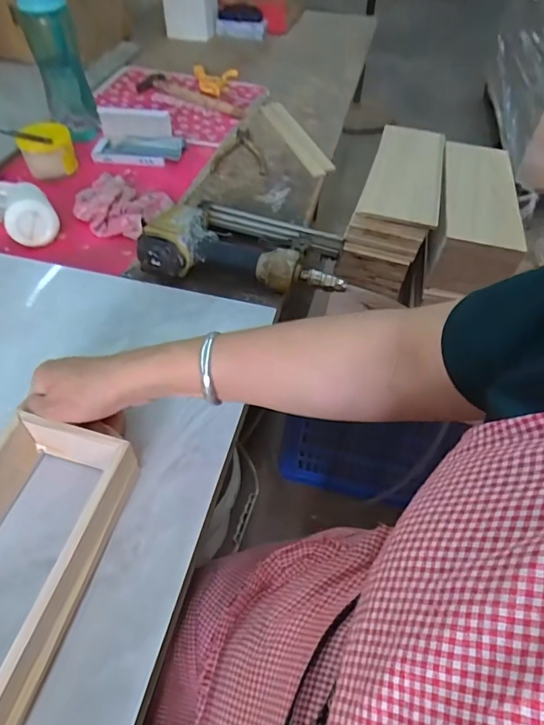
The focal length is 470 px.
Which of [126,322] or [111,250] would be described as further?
[111,250]

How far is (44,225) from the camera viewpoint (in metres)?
0.636

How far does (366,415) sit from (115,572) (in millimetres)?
234

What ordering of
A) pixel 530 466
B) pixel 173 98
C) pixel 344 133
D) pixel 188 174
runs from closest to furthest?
pixel 530 466 < pixel 188 174 < pixel 173 98 < pixel 344 133

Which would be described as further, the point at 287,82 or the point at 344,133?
the point at 344,133

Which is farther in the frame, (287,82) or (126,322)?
(287,82)

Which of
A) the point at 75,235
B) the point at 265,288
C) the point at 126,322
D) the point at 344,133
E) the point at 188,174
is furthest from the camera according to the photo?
the point at 344,133

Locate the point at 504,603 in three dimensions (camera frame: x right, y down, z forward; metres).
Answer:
(0.073, 0.075, 0.148)

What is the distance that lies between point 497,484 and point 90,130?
0.906 metres

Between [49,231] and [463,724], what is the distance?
0.683 metres

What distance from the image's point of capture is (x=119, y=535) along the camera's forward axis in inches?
15.48

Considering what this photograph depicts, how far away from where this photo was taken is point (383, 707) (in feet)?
0.532

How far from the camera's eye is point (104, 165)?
2.602 ft

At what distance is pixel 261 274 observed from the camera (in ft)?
1.894

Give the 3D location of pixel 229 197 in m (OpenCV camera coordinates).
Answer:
(-0.066, -0.259, 0.743)

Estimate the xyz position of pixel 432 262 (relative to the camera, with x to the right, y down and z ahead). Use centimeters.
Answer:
(22.1, -13.8, 65.2)

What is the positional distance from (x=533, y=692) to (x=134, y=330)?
47.9 cm

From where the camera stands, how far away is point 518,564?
15.2 centimetres

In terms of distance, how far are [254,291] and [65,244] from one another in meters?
0.283

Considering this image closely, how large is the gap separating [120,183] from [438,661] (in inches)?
29.05

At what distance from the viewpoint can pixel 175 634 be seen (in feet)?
1.538

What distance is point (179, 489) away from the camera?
42.3 cm

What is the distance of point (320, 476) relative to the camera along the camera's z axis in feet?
3.808
